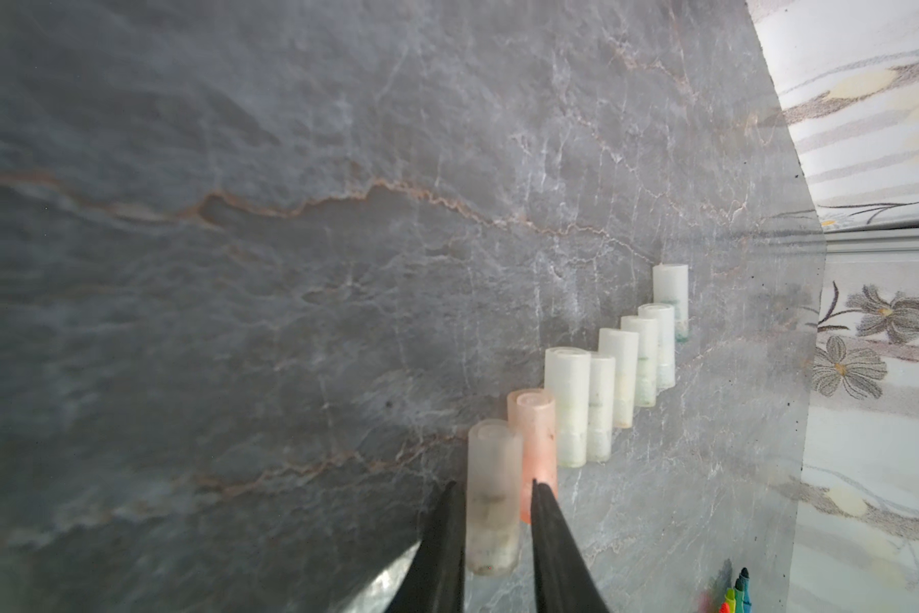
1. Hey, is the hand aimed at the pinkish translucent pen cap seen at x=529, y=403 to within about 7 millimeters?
nope
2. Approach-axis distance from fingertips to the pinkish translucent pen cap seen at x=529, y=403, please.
0.02 meters
